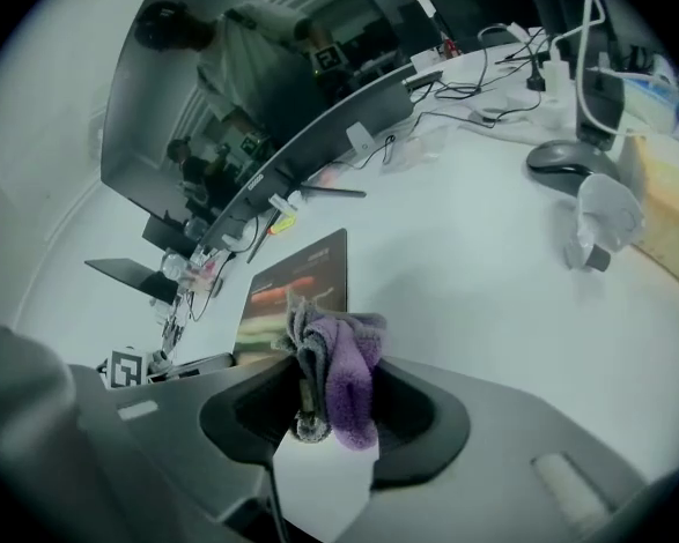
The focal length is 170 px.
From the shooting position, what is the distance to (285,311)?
0.747ft

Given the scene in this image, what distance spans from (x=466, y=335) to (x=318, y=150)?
0.396 metres

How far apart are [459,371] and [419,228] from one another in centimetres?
12.9

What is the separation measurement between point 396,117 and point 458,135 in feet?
0.520

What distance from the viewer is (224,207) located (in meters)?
0.335

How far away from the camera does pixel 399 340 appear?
130 millimetres

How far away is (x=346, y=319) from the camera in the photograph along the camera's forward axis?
0.353ft

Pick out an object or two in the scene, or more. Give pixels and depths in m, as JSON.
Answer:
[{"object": "purple cloth", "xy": [345, 367], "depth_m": 0.081}]

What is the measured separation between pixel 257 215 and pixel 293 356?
460 millimetres

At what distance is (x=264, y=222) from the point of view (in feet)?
1.450

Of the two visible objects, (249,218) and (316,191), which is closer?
(316,191)

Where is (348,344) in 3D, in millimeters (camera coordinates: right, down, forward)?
(5, 41, 94)

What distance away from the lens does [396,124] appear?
0.283m

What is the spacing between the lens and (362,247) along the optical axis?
199mm

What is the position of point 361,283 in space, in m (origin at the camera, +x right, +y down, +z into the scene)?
(0.022, 0.012, 0.177)

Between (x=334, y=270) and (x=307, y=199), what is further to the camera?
(x=307, y=199)

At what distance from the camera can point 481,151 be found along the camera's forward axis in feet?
0.485

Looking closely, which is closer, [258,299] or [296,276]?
[296,276]
